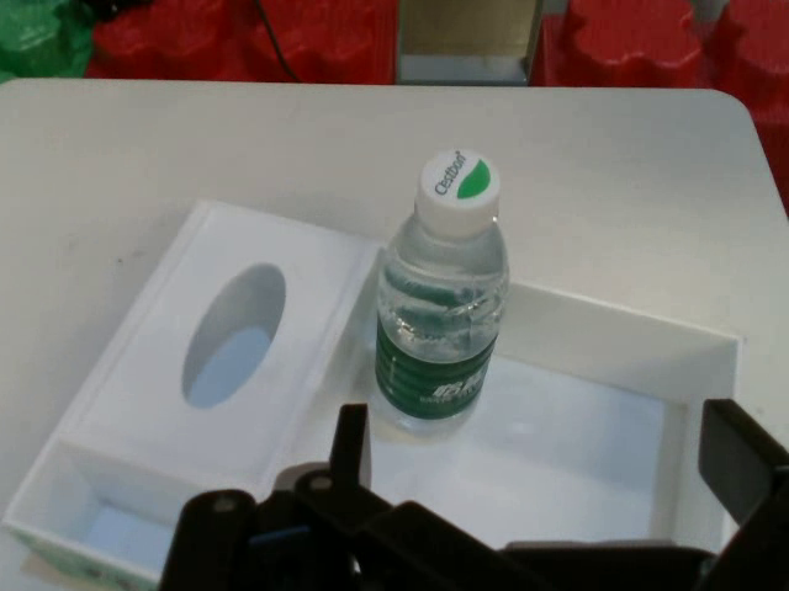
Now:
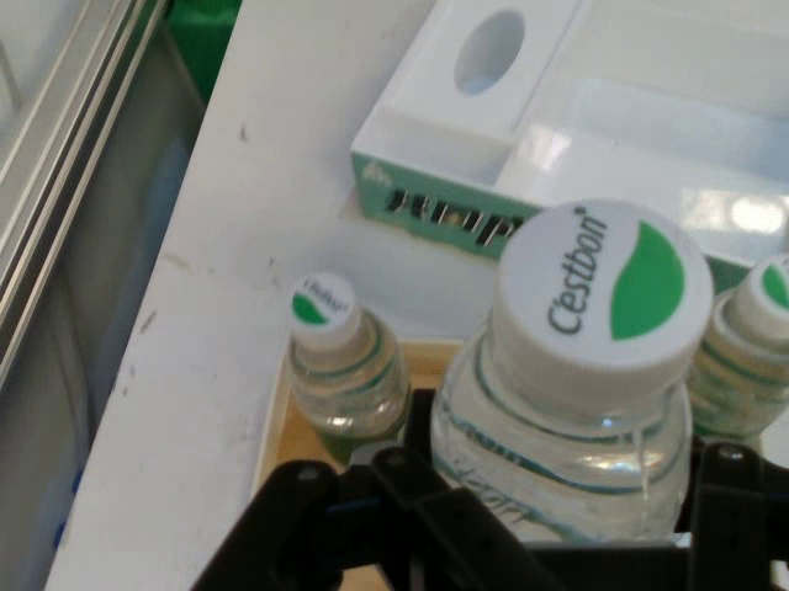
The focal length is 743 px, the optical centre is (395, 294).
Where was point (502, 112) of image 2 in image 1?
[246, 443]
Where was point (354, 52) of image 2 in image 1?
[74, 287]
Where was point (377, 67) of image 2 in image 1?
[105, 310]
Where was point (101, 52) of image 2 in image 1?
out of view
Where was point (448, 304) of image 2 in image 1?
out of view
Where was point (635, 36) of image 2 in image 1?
hidden
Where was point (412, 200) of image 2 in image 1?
[114, 579]
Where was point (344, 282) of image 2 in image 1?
out of view
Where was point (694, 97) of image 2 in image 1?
[520, 359]
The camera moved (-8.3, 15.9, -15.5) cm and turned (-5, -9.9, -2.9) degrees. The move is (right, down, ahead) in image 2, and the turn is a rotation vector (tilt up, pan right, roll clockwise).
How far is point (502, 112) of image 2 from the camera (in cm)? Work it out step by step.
Match in image 1: (246, 443)
Lens distortion: small
Corrected for the turn = (246, 443) rotated by (5, 9.9, 2.9) degrees = (372, 370)
Disparity in y = 370 - 112 = 258 px
Pixels from centre = 370 - 294 = 76 px
Depth = (focal length * move down - pixels from centre * move ahead) / disparity = (743 * 15.9 - 76 * (-15.5)) / 258 = (11813.7 - (-1178)) / 258 = 12991.7 / 258 = 50.4 cm
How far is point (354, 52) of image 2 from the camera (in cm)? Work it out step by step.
Match in image 1: (74, 287)
Lens distortion: small
Corrected for the turn = (74, 287) rotated by (5, 9.9, 2.9) degrees = (218, 212)
Disparity in y = 212 - 52 = 160 px
Pixels from centre = 212 - 294 = -82 px
Depth = (focal length * move down - pixels from centre * move ahead) / disparity = (743 * 15.9 - (-82) * (-15.5)) / 160 = (11813.7 - 1271) / 160 = 10542.7 / 160 = 65.9 cm
